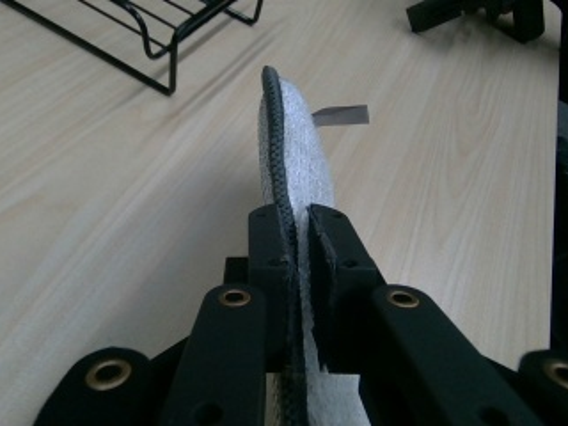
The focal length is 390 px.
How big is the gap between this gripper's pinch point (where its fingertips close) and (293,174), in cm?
2.3

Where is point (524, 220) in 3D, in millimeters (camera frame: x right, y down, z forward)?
(155, 5, 257)

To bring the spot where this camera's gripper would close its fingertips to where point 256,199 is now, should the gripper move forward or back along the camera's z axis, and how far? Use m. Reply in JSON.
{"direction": "forward", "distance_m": 0.094}

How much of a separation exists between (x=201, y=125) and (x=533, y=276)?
214mm

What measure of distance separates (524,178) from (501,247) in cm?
7.4

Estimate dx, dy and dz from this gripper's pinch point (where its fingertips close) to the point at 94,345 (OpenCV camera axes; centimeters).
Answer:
(-7.8, 4.5, 3.4)

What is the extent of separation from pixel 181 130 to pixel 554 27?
449mm

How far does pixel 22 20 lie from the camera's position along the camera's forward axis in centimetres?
23.1

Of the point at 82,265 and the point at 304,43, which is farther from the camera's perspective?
the point at 304,43

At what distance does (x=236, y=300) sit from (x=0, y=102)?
0.661 feet

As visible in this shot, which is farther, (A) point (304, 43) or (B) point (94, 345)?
(A) point (304, 43)

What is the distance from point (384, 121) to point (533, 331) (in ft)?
0.51

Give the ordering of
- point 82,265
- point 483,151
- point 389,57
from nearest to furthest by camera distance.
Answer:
point 82,265, point 483,151, point 389,57

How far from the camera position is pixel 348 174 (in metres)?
0.24

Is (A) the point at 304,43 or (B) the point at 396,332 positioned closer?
(B) the point at 396,332

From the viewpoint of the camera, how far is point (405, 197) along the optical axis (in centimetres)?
23.9

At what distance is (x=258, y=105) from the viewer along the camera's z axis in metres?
0.25

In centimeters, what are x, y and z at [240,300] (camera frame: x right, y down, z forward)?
(-0.8, 1.7, 7.2)

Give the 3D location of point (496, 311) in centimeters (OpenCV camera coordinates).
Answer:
(11.3, 5.3, 21.2)

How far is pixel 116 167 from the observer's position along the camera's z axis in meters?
0.19

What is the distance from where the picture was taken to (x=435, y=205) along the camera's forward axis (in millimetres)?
243

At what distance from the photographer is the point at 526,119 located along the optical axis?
1.061 ft

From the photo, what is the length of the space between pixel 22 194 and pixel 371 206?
0.595ft

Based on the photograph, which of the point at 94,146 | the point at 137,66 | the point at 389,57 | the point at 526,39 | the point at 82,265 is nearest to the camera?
the point at 82,265

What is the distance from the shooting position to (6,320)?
0.14m

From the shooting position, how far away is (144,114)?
0.22 m

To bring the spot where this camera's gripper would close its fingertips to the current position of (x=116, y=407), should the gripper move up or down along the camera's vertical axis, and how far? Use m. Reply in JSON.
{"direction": "down", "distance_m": 0.018}
